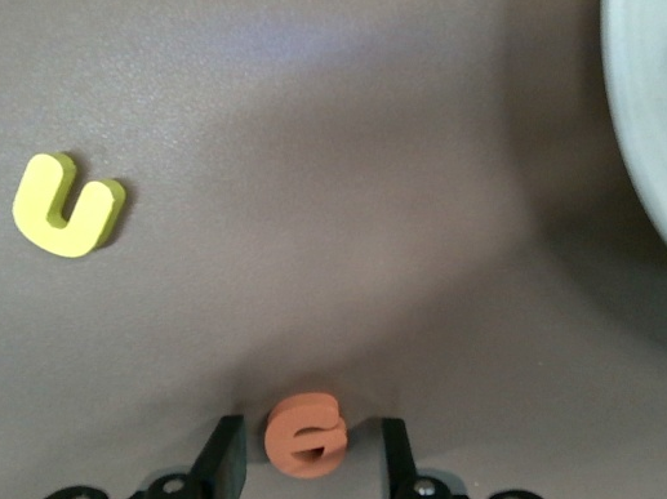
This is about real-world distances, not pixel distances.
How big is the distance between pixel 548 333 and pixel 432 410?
43mm

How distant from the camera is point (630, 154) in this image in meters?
0.107

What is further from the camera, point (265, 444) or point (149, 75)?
point (265, 444)

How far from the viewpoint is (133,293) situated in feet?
0.483

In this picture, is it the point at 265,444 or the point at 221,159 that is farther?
the point at 265,444

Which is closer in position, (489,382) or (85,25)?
(85,25)

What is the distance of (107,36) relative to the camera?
0.430 feet

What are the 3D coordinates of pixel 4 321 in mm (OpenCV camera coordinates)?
(-98, 22, 150)

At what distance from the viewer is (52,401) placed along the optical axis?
156 mm

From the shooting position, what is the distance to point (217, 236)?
14.3 centimetres

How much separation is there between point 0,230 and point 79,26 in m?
0.061

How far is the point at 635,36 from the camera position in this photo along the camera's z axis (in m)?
0.117

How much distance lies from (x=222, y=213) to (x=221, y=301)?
0.086 feet

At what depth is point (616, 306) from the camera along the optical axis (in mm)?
146

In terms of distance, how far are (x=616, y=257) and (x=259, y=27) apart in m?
0.118

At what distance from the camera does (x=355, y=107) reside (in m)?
0.134

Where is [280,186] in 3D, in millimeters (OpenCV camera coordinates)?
(-15, -17, 140)

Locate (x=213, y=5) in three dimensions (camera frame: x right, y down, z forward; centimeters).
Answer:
(-3.0, -6.2, 12.9)

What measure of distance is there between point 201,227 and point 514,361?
0.334ft

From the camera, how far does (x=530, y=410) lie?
0.155m

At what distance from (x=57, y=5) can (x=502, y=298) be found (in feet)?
0.470
